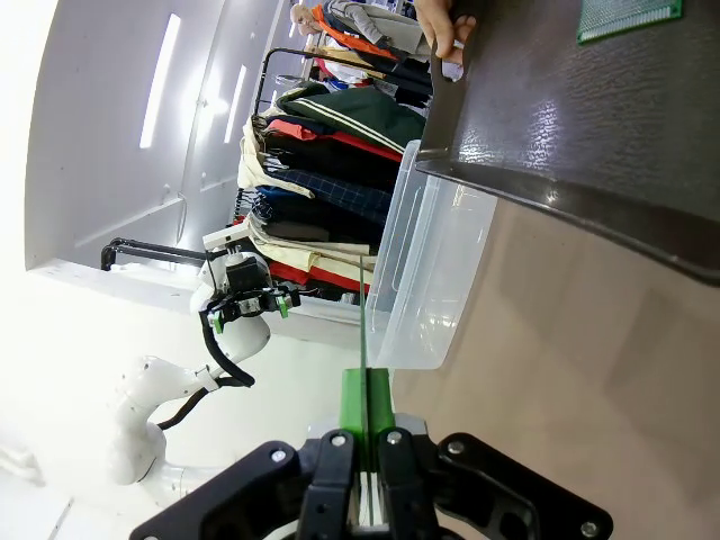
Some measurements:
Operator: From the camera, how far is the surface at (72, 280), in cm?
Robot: Around 171.5 cm.
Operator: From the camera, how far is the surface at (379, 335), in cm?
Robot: Around 65.4 cm.
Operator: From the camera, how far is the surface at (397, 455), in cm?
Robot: Around 10.0 cm.
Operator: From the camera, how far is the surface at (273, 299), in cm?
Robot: Around 59.1 cm.
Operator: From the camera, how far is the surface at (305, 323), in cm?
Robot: Around 197.7 cm.
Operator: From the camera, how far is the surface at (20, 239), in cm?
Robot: Around 156.7 cm.
